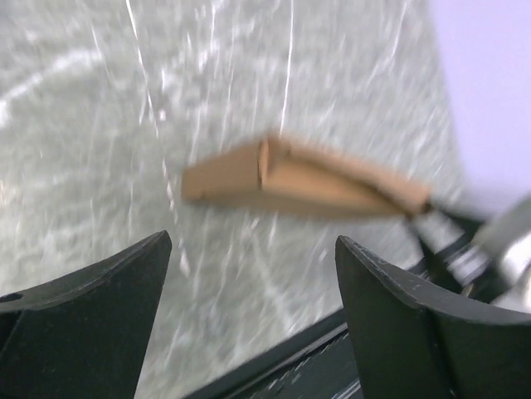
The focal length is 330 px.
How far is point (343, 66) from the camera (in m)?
0.47
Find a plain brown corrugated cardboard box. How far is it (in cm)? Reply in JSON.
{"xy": [275, 174], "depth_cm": 20.6}
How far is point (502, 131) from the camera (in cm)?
61.3
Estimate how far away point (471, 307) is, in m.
0.07
